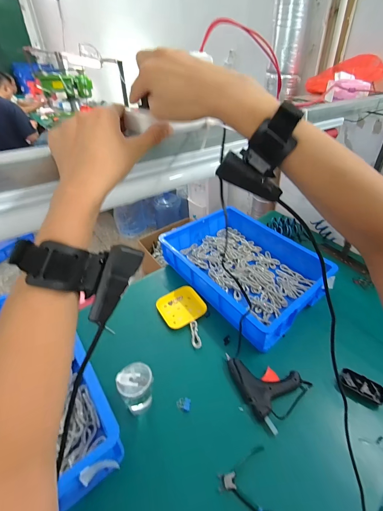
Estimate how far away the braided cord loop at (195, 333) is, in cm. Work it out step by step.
Edges: (191, 321), (198, 349)
Real size ≈ 8.8 cm
Size in pixels = √((198 − 191)² + (349 − 321)²) = 29 px
Focal length ≈ 260 px
Depth = focal length × real size ÷ size in pixels = 260 × 8.8 ÷ 29 = 78.9 cm
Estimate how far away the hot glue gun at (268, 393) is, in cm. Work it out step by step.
Edges: (226, 355), (296, 405)
Real size ≈ 23.3 cm
Size in pixels = √((296 − 226)² + (405 − 355)²) = 86 px
Depth = focal length × real size ÷ size in pixels = 260 × 23.3 ÷ 86 = 70.4 cm
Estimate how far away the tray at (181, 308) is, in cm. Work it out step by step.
Edges: (162, 318), (199, 296)
Real size ≈ 14.9 cm
Size in pixels = √((199 − 162)² + (318 − 296)²) = 43 px
Depth = focal length × real size ÷ size in pixels = 260 × 14.9 ÷ 43 = 90.1 cm
